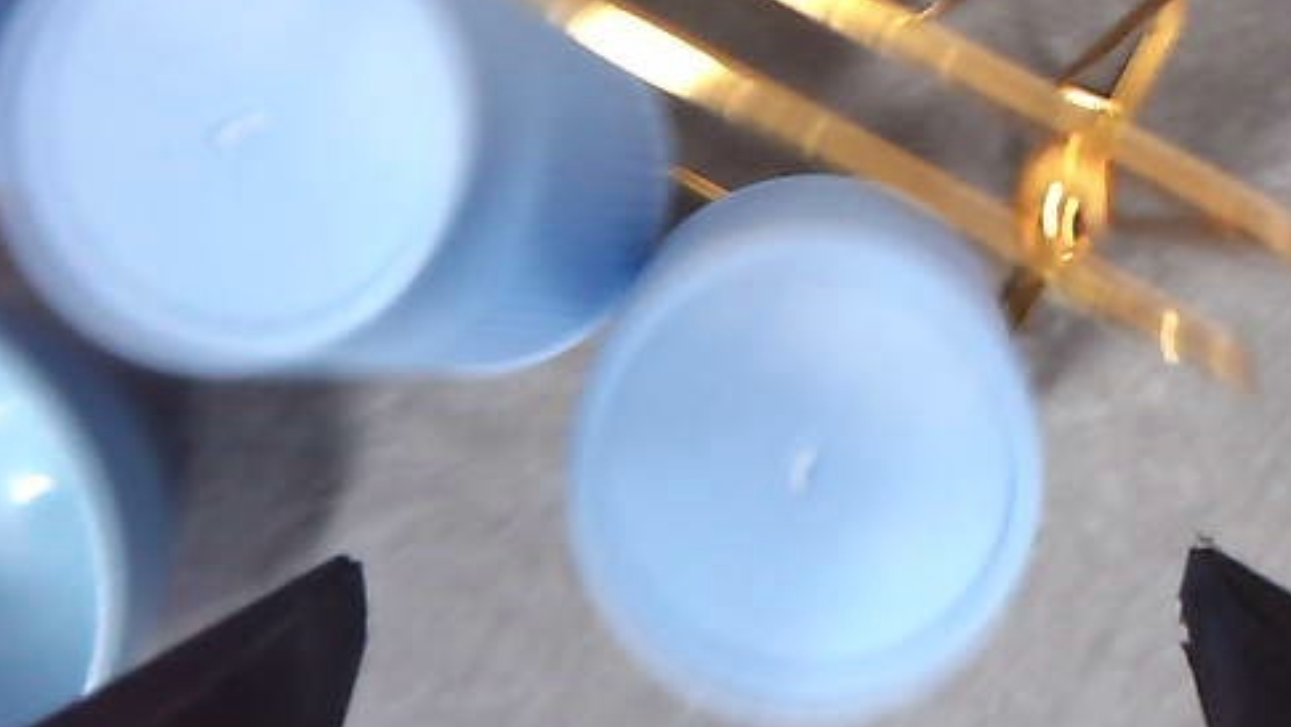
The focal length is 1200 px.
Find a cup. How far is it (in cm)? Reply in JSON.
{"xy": [810, 475], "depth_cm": 14.0}
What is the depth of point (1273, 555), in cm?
27.7
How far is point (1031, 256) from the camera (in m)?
0.275
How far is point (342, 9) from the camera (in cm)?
14.0
